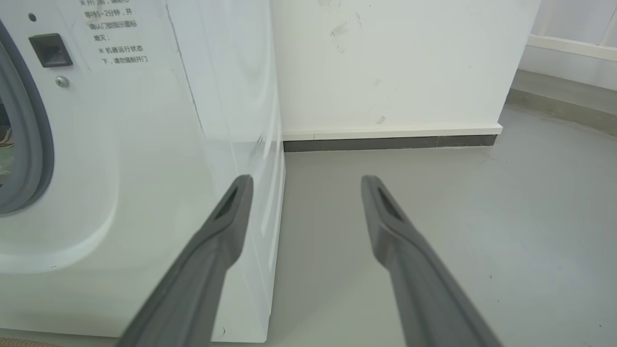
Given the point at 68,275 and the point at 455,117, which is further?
the point at 455,117

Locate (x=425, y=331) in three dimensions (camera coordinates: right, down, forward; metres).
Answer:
(0.026, 0.035, 0.062)

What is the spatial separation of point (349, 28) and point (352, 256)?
1.864 feet

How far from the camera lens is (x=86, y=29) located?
0.156 meters

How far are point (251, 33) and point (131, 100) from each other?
26.4 centimetres

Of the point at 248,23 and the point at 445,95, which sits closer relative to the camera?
the point at 248,23

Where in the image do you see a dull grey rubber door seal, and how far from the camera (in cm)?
(36, 137), 22.4 cm

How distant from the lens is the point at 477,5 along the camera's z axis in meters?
0.673

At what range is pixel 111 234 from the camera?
10.79 inches

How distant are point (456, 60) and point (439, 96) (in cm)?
10.5

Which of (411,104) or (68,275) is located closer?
(68,275)

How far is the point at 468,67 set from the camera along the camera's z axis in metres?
0.760

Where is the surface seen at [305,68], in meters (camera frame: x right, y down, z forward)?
(-0.010, -0.298, 0.773)

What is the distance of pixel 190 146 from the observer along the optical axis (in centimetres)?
21.0

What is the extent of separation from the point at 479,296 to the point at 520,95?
98.6 centimetres

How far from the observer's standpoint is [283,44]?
73.7cm

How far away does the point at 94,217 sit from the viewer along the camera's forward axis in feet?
0.938

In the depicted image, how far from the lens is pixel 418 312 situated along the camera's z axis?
66 millimetres
